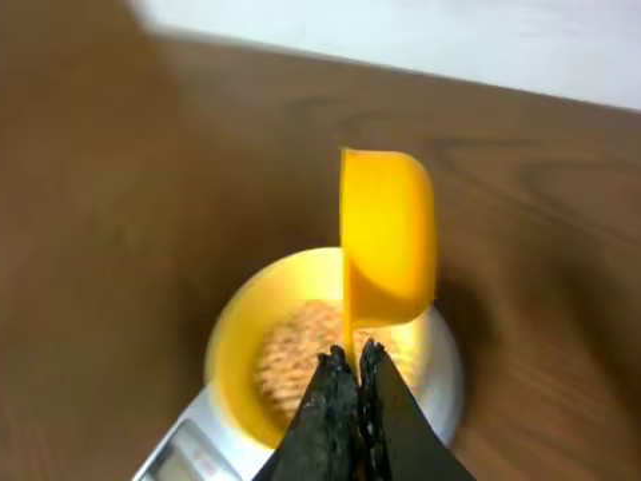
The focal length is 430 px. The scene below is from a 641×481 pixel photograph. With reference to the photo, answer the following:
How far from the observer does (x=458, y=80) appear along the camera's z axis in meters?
0.47

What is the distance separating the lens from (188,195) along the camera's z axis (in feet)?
1.64

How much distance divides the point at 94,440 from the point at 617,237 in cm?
42.4

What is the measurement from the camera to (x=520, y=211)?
34.1 centimetres

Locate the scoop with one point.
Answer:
(386, 254)

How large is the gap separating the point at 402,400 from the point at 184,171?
50.5cm

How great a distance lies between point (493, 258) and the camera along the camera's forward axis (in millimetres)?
323

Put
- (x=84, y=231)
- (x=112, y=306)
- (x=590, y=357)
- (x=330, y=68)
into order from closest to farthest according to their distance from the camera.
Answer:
1. (x=590, y=357)
2. (x=112, y=306)
3. (x=84, y=231)
4. (x=330, y=68)

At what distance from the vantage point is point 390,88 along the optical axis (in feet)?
1.64

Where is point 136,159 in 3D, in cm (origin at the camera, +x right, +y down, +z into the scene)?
(-24.2, -10.7, 58.5)

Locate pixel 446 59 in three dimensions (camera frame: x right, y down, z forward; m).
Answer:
(0.137, -0.197, 0.461)

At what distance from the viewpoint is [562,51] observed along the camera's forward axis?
371 mm

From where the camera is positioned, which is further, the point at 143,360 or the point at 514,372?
the point at 143,360

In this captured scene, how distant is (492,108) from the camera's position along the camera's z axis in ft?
1.39

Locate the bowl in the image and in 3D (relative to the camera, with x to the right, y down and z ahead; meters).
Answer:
(242, 349), at (-0.047, 0.066, 0.267)

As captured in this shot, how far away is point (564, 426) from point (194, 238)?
35.8 centimetres

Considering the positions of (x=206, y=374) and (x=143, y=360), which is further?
(x=143, y=360)

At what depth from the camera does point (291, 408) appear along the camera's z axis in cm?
25.6

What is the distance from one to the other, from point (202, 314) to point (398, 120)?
27.8cm
